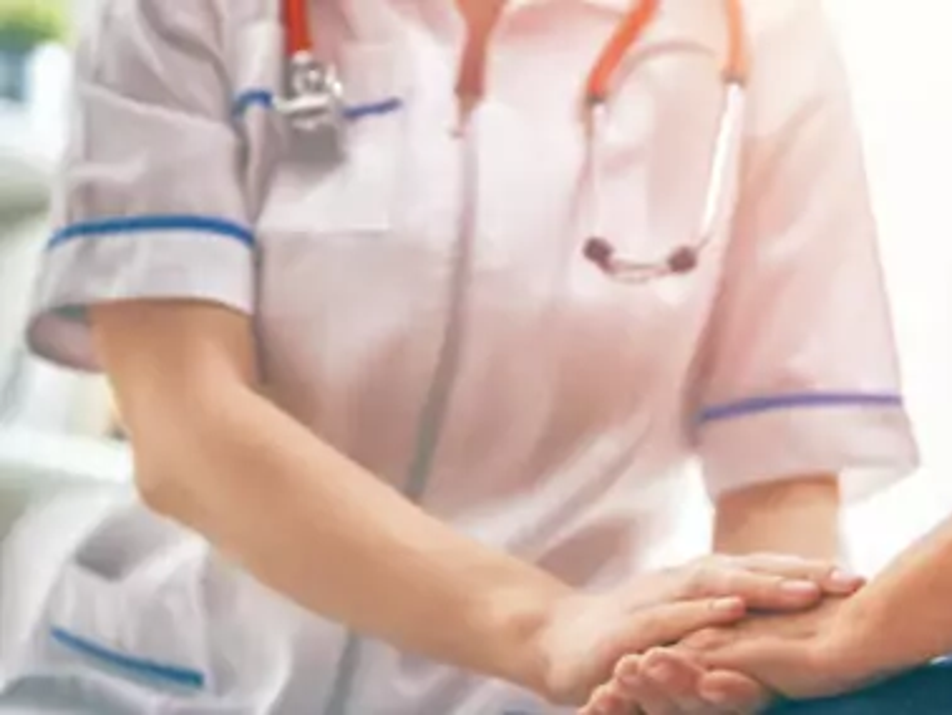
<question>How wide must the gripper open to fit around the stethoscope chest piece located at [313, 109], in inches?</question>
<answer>Roughly 1.5 in.</answer>
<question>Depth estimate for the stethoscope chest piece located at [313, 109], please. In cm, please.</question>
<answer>Maybe 200.3 cm.</answer>
